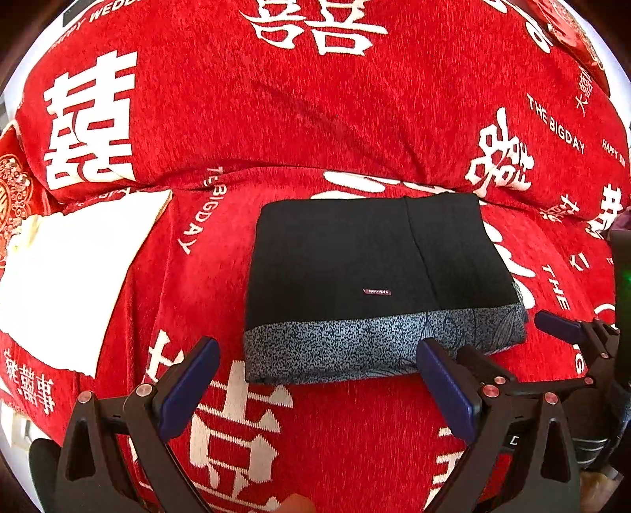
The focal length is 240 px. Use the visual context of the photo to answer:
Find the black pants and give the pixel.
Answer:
(355, 261)

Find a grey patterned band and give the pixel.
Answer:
(355, 347)

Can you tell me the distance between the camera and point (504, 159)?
0.320 m

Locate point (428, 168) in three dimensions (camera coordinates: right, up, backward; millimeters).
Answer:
(195, 173, -369)

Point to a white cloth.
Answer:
[67, 284]

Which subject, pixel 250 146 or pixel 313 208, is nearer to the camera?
pixel 313 208

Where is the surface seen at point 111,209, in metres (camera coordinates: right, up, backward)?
(-0.398, 0.111, -0.335)

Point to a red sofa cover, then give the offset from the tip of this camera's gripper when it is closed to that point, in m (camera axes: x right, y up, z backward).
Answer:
[316, 118], offset (-0.001, 0.256, -0.185)

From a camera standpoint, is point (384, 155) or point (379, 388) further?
point (384, 155)

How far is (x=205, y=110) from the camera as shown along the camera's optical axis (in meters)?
0.298

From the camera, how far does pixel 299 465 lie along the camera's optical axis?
144 millimetres

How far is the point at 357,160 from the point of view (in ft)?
1.205

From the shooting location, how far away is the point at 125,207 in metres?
0.337

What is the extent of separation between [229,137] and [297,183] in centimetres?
13.9

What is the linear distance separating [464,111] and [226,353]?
1.577 feet

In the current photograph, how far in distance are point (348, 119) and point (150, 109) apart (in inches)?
13.27

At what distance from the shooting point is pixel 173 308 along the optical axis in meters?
0.241

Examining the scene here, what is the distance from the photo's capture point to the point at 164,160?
1.137 ft

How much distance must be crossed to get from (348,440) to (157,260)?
317 millimetres

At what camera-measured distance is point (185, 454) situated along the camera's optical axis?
0.454ft

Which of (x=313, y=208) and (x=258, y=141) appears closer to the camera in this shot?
(x=313, y=208)
